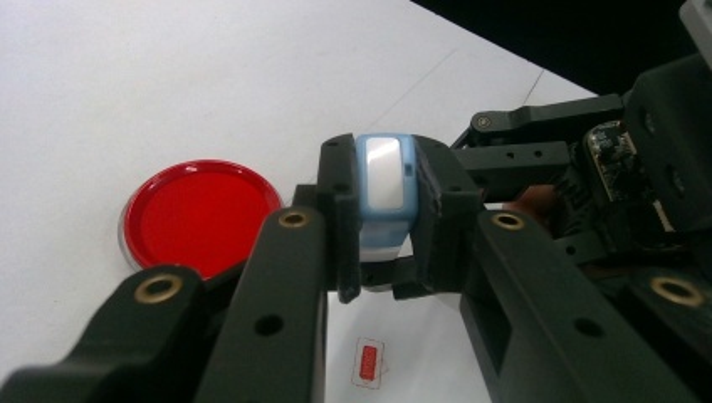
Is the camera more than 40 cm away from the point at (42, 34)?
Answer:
no
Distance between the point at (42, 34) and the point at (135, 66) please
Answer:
6.5 cm
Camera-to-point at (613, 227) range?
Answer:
11.9 cm
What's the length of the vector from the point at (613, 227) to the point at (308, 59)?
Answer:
27.0 cm
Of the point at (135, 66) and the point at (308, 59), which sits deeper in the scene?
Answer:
the point at (308, 59)
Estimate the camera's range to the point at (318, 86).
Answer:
29.8 cm
